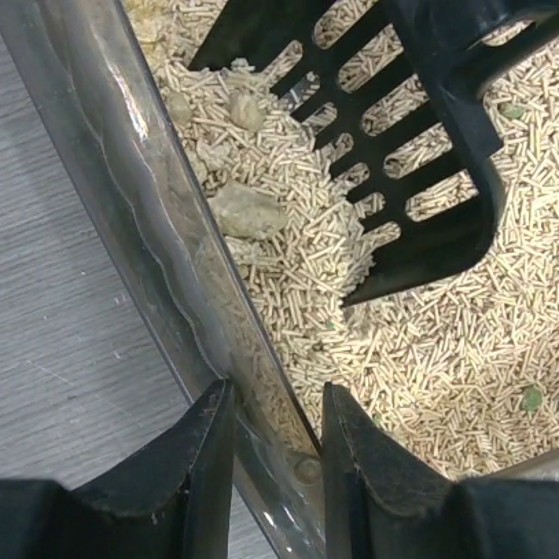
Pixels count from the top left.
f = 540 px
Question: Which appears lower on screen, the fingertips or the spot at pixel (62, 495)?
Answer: The spot at pixel (62, 495).

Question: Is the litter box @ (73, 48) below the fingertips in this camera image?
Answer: No.

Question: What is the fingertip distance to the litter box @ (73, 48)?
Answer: 3.8 in.

